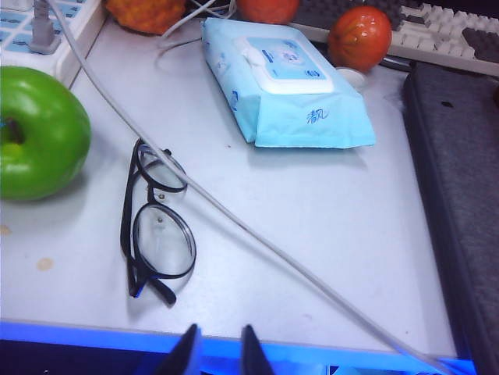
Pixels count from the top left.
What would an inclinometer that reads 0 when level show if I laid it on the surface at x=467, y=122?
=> About 4 deg
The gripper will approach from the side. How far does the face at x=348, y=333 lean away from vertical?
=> About 90 deg
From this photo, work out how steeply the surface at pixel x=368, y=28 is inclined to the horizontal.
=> About 46 deg
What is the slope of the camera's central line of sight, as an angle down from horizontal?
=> About 45 deg
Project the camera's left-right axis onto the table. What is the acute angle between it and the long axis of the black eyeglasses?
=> About 77 deg
